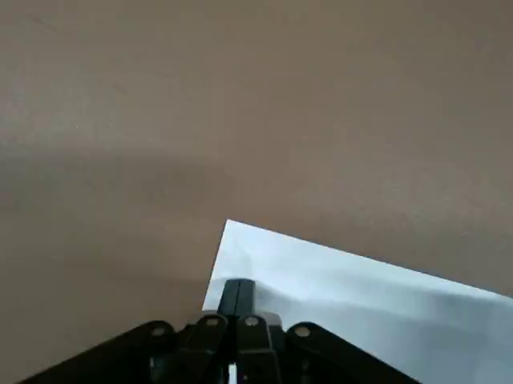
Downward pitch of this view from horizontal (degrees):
89°
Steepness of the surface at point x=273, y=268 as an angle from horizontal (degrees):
0°
